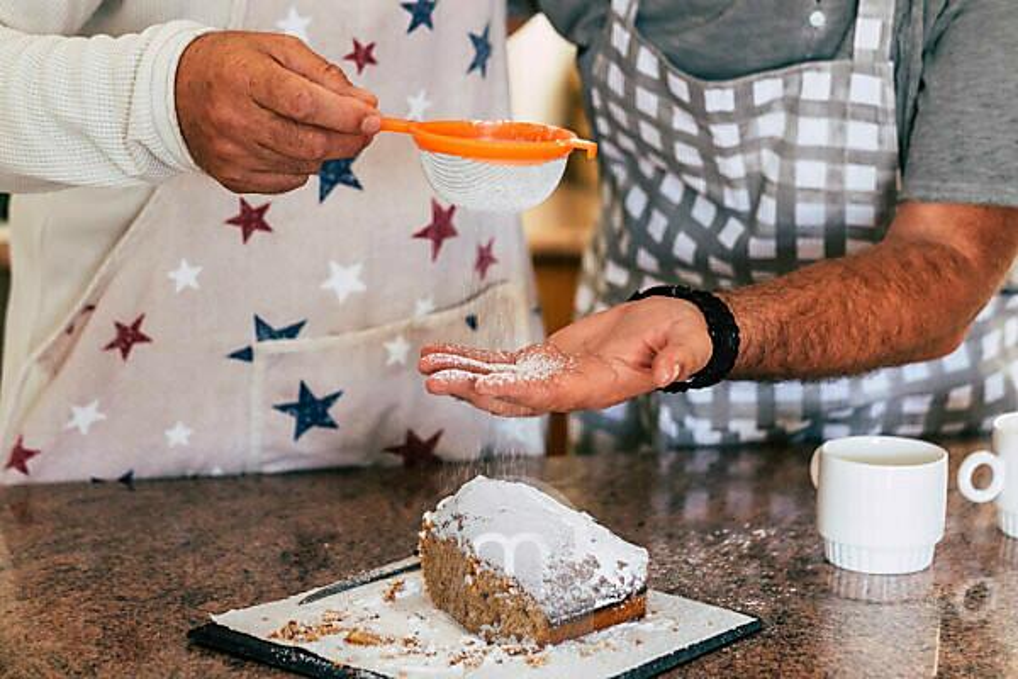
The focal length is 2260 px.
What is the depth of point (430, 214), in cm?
162.6
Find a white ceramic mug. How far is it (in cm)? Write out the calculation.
Location: (879, 503)
Endpoints: (855, 437), (905, 572)
Size in pixels = sqrt((905 - 855)^2 + (572 - 437)^2) = 144 px
True size: about 8.8 cm
Depth = focal length * true size / size in pixels = 2260 * 8.8 / 144 = 138.1 cm
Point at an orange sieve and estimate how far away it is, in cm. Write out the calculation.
Location: (492, 160)
Endpoints: (382, 129), (594, 157)
Size in pixels = sqrt((594 - 382)^2 + (157 - 129)^2) = 214 px
True size: about 12.6 cm
Depth = focal length * true size / size in pixels = 2260 * 12.6 / 214 = 133.1 cm
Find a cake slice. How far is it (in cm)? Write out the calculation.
Location: (528, 566)
Endpoints: (421, 537), (645, 596)
Size in pixels = sqrt((645 - 421)^2 + (596 - 537)^2) = 232 px
True size: about 13.1 cm
Depth = focal length * true size / size in pixels = 2260 * 13.1 / 232 = 127.6 cm
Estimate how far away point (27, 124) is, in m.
1.36
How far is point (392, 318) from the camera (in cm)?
162.8
